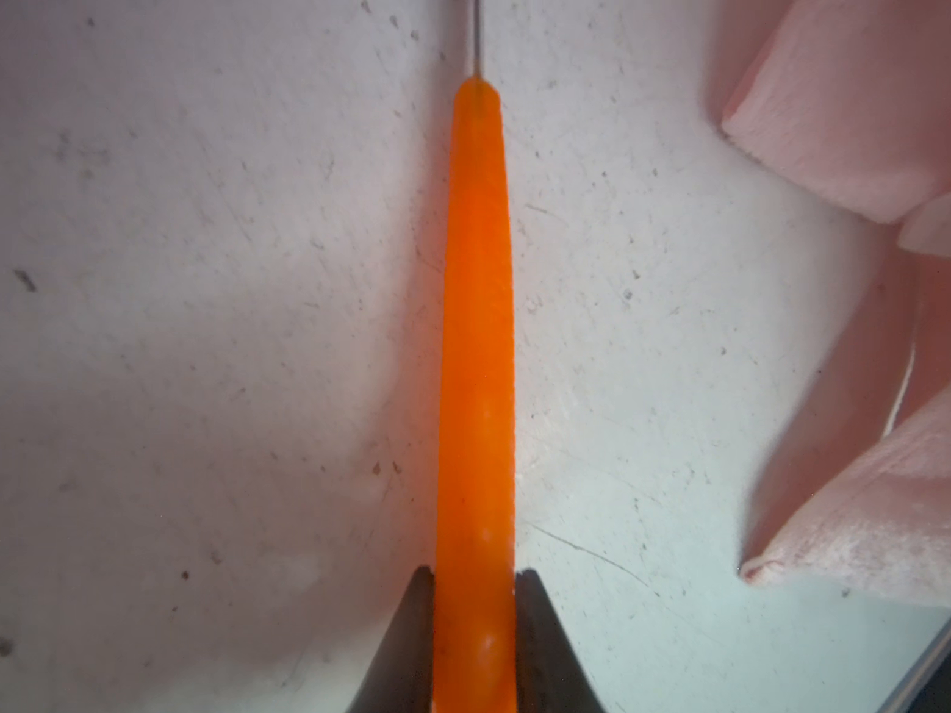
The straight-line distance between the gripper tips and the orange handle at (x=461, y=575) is 2 centimeters.
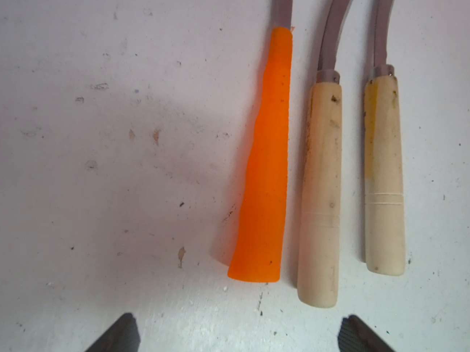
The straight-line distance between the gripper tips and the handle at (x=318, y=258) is 7 centimeters.
